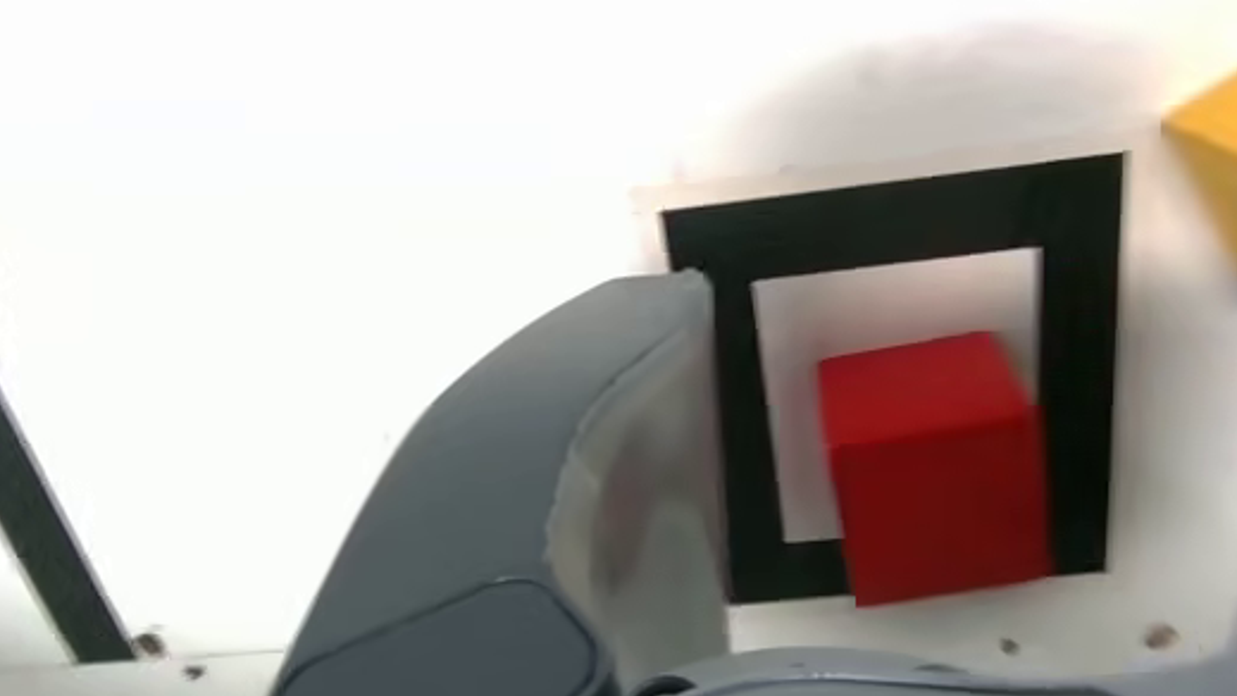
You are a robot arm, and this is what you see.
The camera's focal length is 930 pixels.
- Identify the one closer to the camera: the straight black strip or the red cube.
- The red cube.
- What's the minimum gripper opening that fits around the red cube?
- 4.0 cm.
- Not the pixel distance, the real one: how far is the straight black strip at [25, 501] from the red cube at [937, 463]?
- 23.2 cm.
